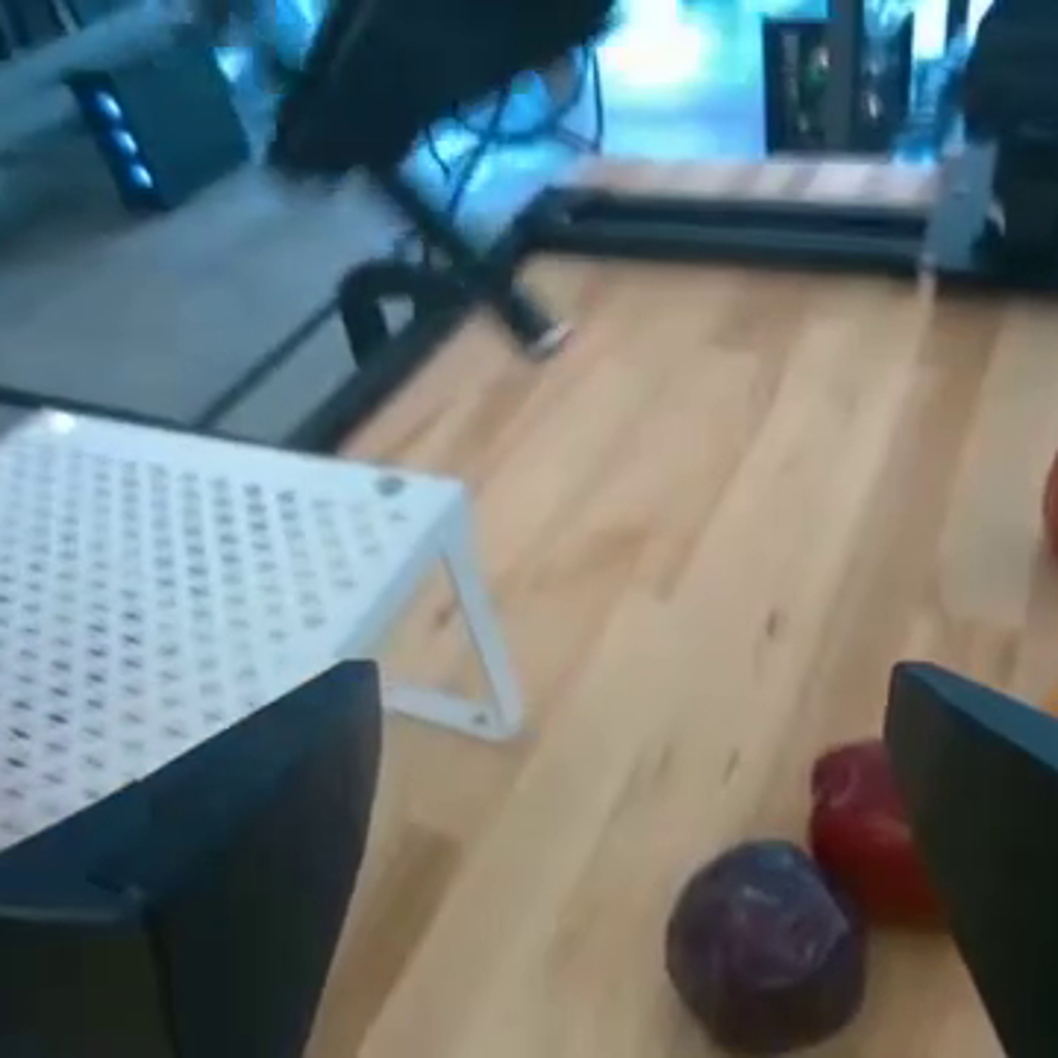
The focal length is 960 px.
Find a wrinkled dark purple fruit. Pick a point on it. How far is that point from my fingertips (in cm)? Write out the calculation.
Where the fingertips would meet: pixel (653, 704), depth ≈ 11.0 cm
Wrinkled dark purple fruit: pixel (765, 950), depth ≈ 28.6 cm
Ahead = object depth - fingertip depth = 28.6 - 11.0 = 17.6 cm
Right of the fingertips ≈ 5.0 cm
Down from the fingertips ≈ 10.5 cm
Straight-line distance = √(ahead² + right² + down²) = √(17.6² + 5.0² + 10.5²) = 21.1 cm
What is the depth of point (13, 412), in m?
2.48
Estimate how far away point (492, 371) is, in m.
0.65
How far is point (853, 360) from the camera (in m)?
0.59
